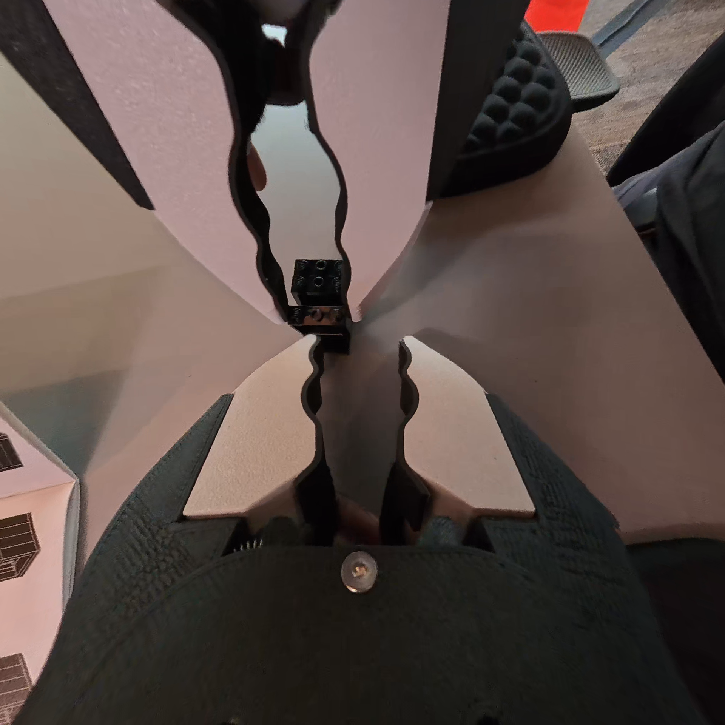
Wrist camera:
estimated depth of the pale table near [510, 298]: 15.7 cm
the surface at [68, 39] camera depth: 5.5 cm
the surface at [676, 601] depth value: 10.4 cm
